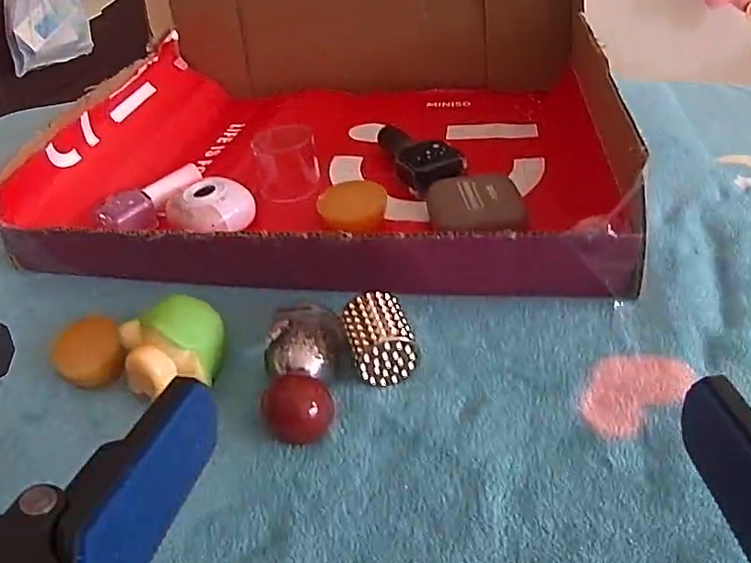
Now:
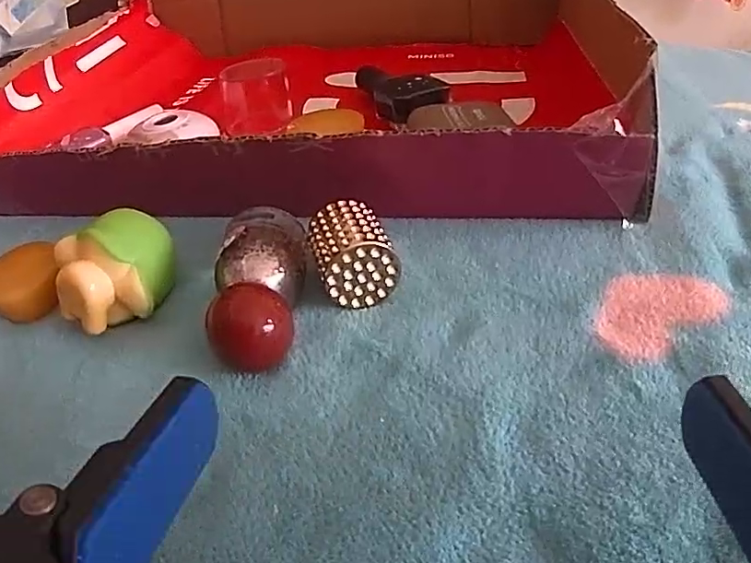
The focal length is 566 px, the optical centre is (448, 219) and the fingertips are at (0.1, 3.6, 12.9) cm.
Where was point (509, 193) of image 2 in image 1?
[515, 280]
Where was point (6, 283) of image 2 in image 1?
[73, 355]
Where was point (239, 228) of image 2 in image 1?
[283, 322]
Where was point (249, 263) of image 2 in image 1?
[294, 355]
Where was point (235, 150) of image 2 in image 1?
[274, 244]
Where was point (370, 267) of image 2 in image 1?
[395, 356]
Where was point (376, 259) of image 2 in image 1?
[400, 350]
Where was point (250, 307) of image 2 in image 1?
[298, 394]
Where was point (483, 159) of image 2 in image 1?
[493, 256]
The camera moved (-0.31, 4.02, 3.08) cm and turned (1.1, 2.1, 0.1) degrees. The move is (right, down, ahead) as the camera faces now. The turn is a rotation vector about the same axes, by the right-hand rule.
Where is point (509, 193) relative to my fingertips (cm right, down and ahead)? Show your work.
Same point in image 1: (515, 280)
Lens distortion: small
With the camera's turn undone = (515, 280) rotated by (-1.1, -2.1, -0.1) degrees = (494, 291)
Parallax in y = 291 - 193 = 98 px
Pixels from centre = 291 - 219 = 72 px
Depth = (focal length * move down - pixels from centre * move ahead) / parallax = (566 * 4.02 - 72 * 3.08) / 98 = (2275.32 - 221.76) / 98 = 2053.56 / 98 = 21.0 cm
Right of the camera = (x - centre x) * depth / focal length = (509 - 448) * 21.0 / 566 = 2.3 cm
Down from the camera = (y - centre y) * depth / focal length = (193 - 219) * 21.0 / 566 = -1.0 cm
Offset = (right, down, depth) - fingertips = (2.3, -1.0, 21.0) - (0.1, 3.6, 12.9) = (2.2, -4.6, 8.1) cm
Between the fingers? no
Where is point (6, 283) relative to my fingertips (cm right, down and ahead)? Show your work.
Same point in image 1: (73, 355)
Lens distortion: too large to triangulate
Depth by eye ~ 16.6 cm
Right of the camera ~ -16.8 cm
Down from the camera ~ 2.4 cm
Offset = (right, down, depth) - fingertips = (-16.8, 2.4, 16.6) - (0.1, 3.6, 12.9) = (-16.9, -1.2, 3.7) cm
Between the fingers? no
